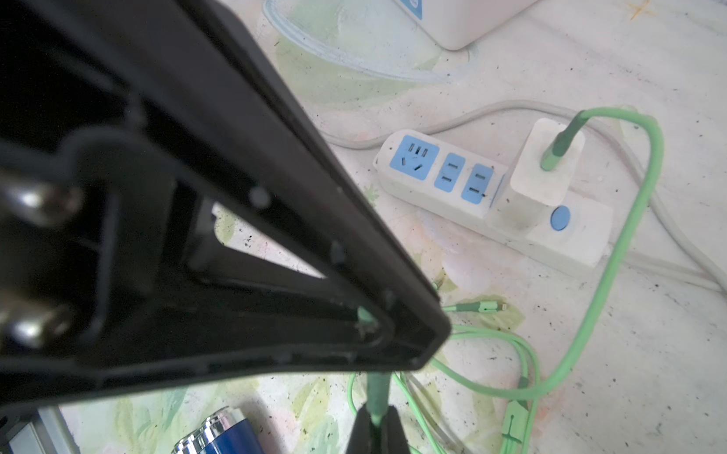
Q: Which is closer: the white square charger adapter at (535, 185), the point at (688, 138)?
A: white square charger adapter at (535, 185)
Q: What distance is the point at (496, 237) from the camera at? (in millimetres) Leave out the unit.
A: 238
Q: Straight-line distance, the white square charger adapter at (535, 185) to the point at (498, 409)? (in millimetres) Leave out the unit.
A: 152
